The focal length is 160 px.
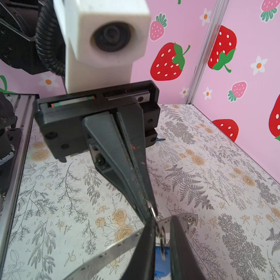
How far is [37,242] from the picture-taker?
0.984 ft

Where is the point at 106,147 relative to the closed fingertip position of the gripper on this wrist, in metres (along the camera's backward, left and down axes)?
(-0.021, 0.036, -0.043)

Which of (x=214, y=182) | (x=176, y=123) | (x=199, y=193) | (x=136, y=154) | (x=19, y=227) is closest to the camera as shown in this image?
(x=136, y=154)

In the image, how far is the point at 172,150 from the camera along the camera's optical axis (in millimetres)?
530

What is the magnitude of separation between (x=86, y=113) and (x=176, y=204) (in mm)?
332

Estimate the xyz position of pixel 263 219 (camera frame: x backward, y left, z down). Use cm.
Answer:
(-37.2, -32.3, 19.5)

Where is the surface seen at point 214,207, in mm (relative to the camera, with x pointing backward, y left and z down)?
(-382, -192, 163)

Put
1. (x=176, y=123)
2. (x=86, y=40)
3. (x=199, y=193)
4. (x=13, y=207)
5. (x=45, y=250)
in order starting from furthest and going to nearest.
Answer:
1. (x=176, y=123)
2. (x=199, y=193)
3. (x=13, y=207)
4. (x=45, y=250)
5. (x=86, y=40)

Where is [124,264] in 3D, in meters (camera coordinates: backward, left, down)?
(-0.284, 0.024, 0.202)

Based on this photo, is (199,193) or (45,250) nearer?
(45,250)

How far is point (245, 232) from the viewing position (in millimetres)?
343

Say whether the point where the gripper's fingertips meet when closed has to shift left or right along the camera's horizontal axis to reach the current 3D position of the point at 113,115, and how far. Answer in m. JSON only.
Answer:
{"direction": "left", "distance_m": 0.033}

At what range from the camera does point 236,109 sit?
63.3 cm

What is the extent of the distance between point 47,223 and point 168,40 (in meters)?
0.729

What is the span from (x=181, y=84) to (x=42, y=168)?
0.706 metres

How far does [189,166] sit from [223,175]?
0.112 m

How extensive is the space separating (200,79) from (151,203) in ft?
2.808

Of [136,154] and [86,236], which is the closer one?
[136,154]

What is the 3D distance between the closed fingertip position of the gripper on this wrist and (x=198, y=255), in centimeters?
28.4

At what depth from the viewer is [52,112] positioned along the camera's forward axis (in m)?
0.119

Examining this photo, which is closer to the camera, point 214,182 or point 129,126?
point 129,126

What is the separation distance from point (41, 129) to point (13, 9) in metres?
0.145

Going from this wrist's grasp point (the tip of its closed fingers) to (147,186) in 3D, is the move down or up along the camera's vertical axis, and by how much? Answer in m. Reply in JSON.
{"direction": "up", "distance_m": 0.018}

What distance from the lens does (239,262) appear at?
0.296 metres

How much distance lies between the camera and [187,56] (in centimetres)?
74.6

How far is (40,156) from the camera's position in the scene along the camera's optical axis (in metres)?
0.442

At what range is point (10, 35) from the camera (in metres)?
0.175
